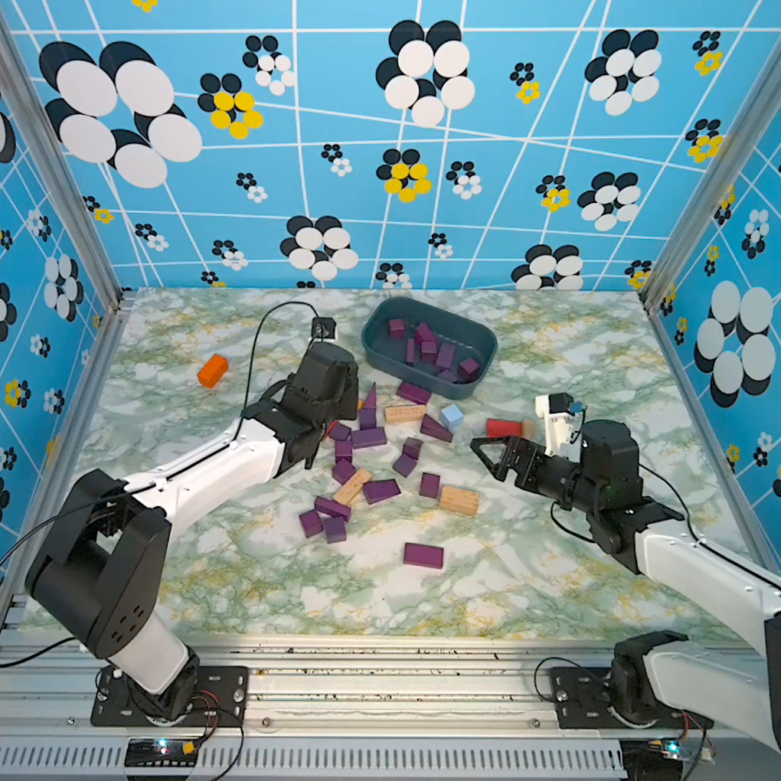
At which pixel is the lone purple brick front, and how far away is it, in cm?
(413, 553), 87.1 cm
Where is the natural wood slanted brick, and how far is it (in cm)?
(349, 491), 93.4 cm
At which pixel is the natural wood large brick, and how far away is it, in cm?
(456, 501), 90.7 cm
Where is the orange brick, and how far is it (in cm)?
(210, 374), 106.9 cm
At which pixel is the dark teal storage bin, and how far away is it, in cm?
(446, 354), 110.9 cm
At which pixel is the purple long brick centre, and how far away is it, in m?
(379, 490), 0.943 m
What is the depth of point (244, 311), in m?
1.207
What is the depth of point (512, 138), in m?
0.994
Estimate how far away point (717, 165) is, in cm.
100.2
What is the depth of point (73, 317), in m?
1.127
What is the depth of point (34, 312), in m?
0.971
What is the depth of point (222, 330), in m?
1.179
